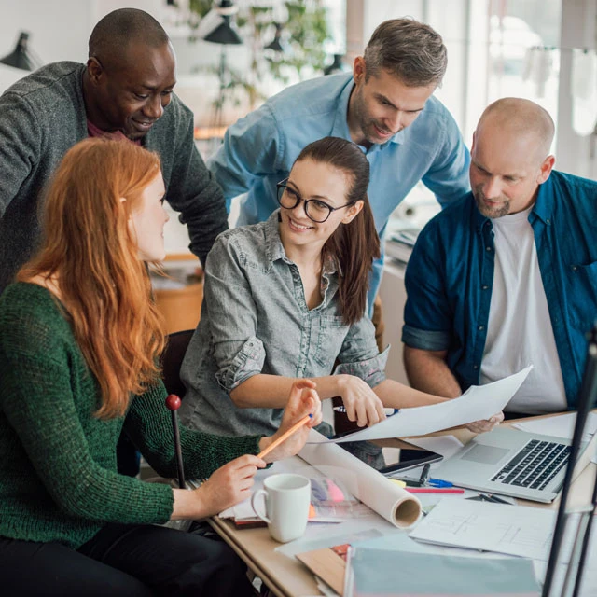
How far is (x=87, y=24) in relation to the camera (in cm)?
564

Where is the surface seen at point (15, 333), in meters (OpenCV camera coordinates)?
(-0.41, 0.05, 1.16)

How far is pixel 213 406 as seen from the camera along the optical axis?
1.63 m

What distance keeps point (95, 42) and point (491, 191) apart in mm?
962

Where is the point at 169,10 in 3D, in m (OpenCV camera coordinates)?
(-0.98, -2.18, 6.00)

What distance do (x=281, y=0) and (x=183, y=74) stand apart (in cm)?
101

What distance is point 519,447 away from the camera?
5.09ft

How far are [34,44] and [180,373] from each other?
4.56m

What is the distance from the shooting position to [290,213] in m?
1.63

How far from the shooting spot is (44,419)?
1.15m

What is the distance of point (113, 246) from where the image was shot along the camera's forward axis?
1.24 m

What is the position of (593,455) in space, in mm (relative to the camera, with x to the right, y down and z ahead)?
(561, 299, 1503)

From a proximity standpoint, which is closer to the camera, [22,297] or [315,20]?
[22,297]

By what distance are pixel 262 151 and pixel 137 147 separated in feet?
2.77

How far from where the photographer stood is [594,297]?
6.24 feet

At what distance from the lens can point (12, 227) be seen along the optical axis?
5.85 ft

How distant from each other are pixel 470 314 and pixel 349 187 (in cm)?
52

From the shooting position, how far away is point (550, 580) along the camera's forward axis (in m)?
0.83

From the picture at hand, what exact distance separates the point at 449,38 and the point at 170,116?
2168 millimetres

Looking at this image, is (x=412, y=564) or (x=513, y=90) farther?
(x=513, y=90)

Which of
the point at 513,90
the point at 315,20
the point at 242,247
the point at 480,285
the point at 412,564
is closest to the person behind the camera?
the point at 412,564

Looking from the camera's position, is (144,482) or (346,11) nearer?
(144,482)

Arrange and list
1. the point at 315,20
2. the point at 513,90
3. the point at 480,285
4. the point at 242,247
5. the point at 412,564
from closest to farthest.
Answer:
the point at 412,564
the point at 242,247
the point at 480,285
the point at 513,90
the point at 315,20
